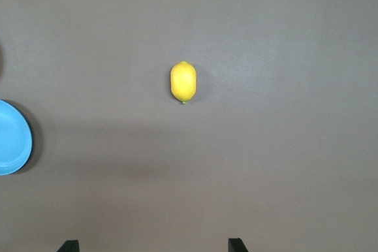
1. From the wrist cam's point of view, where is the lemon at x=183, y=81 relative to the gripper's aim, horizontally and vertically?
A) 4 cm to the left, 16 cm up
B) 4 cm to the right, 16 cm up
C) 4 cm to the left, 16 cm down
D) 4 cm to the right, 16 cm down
B
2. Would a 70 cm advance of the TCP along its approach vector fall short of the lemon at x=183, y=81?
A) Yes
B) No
B
